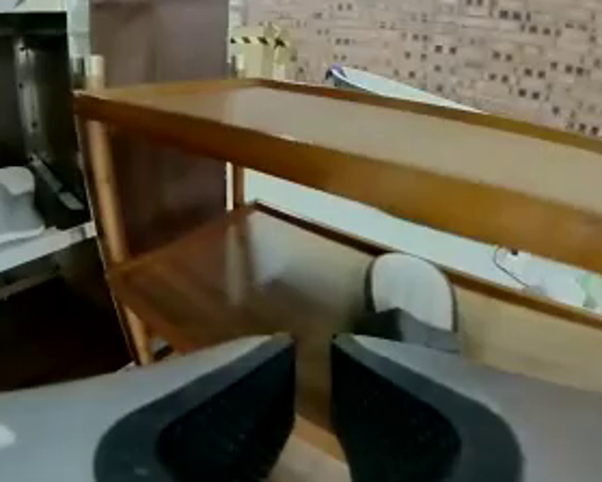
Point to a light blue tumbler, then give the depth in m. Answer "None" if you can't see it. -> None
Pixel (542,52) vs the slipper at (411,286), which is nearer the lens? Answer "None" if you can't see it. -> The slipper at (411,286) is the nearer one.
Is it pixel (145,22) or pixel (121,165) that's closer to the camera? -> Should be pixel (145,22).
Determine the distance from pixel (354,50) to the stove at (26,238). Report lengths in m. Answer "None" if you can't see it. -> None
